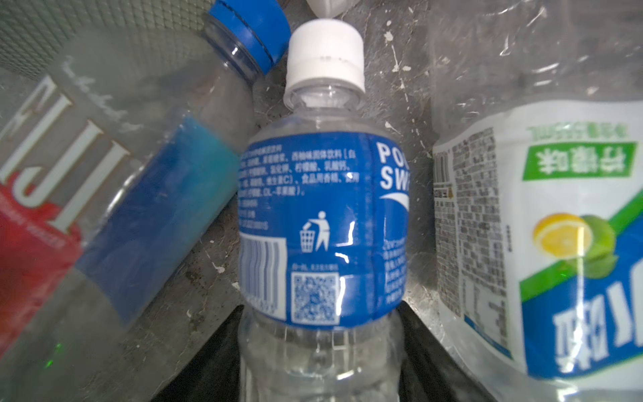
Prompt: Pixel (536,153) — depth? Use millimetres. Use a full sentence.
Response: The camera is separated from pixel (536,153) by 62 mm.

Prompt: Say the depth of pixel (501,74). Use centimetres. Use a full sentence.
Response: The range from the camera to pixel (501,74) is 12.3 cm.

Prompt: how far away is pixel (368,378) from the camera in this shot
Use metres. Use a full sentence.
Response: Pixel (368,378) has a depth from the camera of 0.061 m.

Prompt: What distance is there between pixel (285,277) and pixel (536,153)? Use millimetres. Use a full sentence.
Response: Pixel (285,277) and pixel (536,153) sit about 76 mm from each other.

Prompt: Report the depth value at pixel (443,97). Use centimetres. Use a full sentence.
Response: From where the picture was taken, pixel (443,97) is about 12.4 cm away.

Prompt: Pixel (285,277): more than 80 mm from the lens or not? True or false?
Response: false

